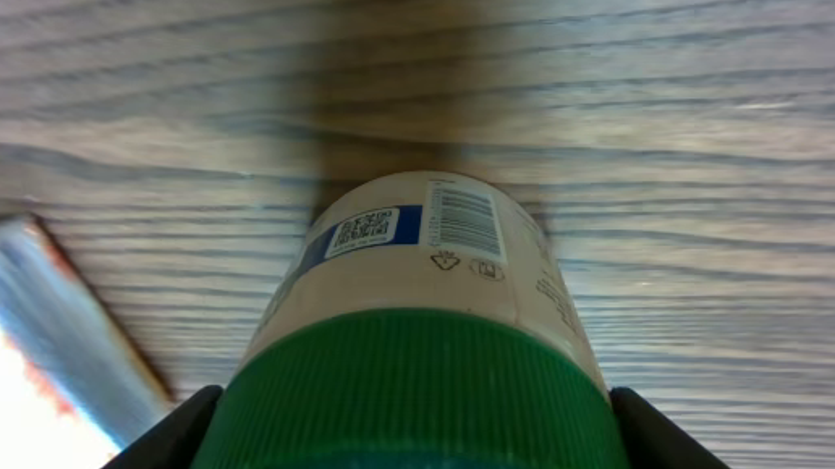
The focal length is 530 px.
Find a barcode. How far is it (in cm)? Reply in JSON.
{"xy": [462, 209], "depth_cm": 10.5}
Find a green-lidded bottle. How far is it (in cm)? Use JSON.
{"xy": [415, 405], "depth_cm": 6.0}
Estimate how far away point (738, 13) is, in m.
0.111
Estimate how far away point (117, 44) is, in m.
0.118
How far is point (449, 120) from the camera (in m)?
0.124
